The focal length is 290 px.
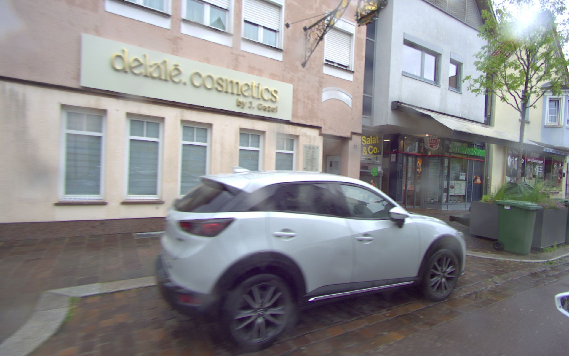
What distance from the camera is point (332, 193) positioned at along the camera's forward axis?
10.1 feet

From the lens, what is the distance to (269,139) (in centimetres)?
813

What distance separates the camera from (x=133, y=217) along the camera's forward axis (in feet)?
21.1

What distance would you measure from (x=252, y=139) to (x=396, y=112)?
17.7 feet

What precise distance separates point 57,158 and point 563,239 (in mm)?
11915

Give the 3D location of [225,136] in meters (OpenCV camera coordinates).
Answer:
(-1.58, -1.08, 7.47)

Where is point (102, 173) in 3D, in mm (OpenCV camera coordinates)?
(-3923, -139, 6200)

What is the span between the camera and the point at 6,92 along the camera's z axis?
527cm

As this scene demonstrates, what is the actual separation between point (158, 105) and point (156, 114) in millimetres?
257

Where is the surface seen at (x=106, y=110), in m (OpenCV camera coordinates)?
(-3.75, -1.39, 6.07)

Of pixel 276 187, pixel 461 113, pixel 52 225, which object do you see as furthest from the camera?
pixel 461 113

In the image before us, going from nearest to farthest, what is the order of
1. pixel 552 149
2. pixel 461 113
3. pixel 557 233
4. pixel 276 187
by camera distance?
pixel 276 187 → pixel 557 233 → pixel 461 113 → pixel 552 149

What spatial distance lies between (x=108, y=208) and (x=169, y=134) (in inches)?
78.8

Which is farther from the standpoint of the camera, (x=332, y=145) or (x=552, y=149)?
(x=552, y=149)

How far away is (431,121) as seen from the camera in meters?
11.2

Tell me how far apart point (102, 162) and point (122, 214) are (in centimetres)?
115

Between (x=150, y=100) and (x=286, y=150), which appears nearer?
(x=150, y=100)

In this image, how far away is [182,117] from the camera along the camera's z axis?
703cm

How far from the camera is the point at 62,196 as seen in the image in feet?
19.3

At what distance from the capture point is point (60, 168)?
5.87 meters

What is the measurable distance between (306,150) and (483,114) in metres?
10.2

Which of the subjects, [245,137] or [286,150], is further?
[286,150]

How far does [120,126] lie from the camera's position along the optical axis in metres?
6.22
